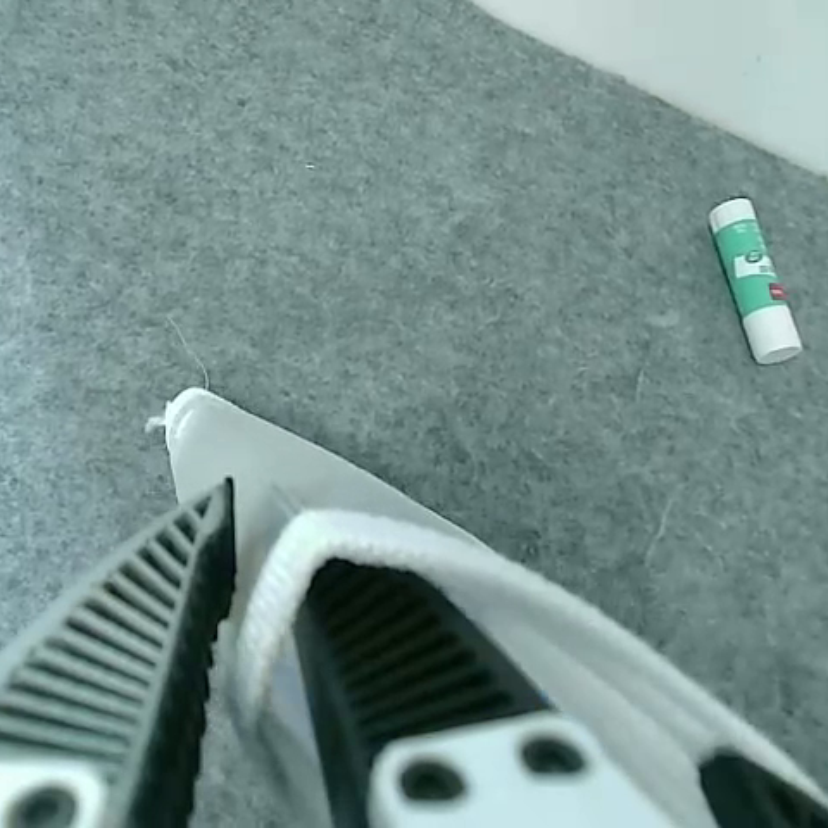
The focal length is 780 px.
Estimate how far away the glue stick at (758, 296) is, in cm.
42.9
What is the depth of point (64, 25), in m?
0.41
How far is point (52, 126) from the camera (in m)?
0.39
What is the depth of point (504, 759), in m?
0.08
